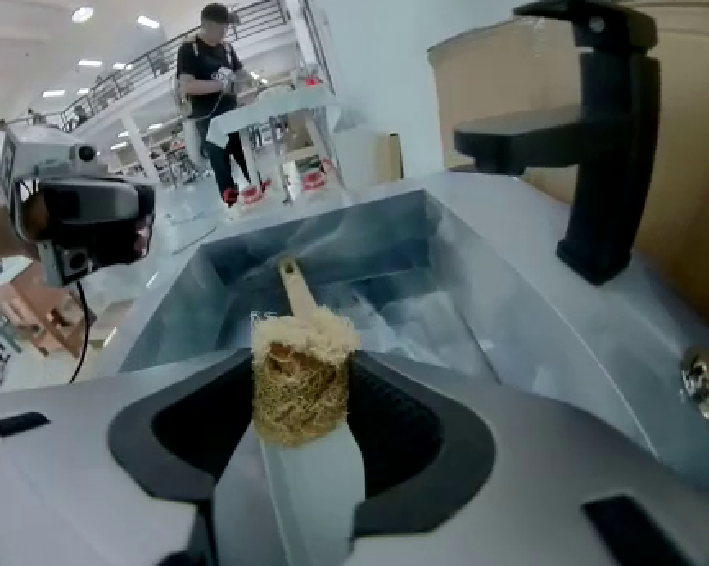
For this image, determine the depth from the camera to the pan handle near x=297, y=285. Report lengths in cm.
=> 31.3 cm or so.
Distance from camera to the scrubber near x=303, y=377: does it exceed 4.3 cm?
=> yes
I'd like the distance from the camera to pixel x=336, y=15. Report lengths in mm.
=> Approximately 833 mm.
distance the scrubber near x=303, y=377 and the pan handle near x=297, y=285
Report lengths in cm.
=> It's about 21.7 cm.
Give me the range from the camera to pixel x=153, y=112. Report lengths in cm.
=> Somewhere near 379.6 cm.
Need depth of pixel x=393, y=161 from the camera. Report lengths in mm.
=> Somewhere near 883 mm.
